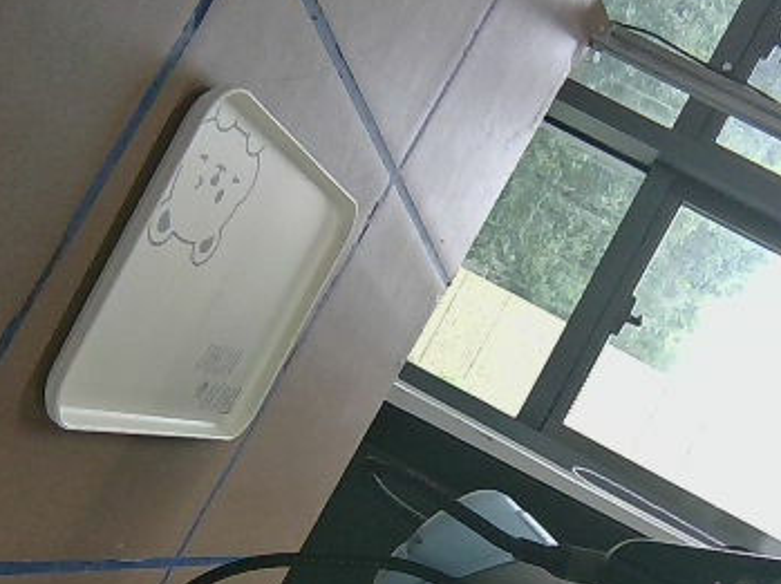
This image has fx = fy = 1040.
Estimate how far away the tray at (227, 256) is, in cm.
69.6
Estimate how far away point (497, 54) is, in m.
1.044
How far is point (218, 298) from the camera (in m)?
0.732
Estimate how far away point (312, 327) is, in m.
0.936
